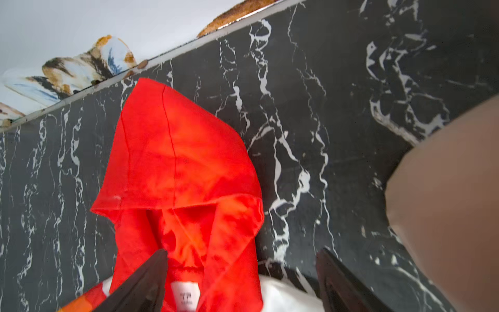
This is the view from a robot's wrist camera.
How far is the hood displaced sideways from the gripper fingers in centimeters? left: 6.6
Would a 3.9 cm advance of the TCP along its approach vector fall short of the hood? (yes/no) yes
